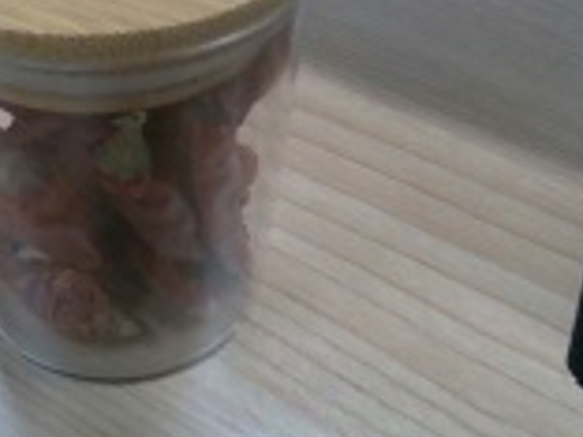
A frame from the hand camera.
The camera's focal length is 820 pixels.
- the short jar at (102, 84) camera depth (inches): 4.0
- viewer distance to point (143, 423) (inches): 5.9
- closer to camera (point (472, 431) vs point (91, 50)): point (91, 50)
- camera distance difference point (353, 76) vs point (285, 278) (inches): 2.1
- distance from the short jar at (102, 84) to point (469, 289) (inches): 4.2
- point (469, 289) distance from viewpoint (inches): 7.2
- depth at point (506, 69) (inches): 9.5
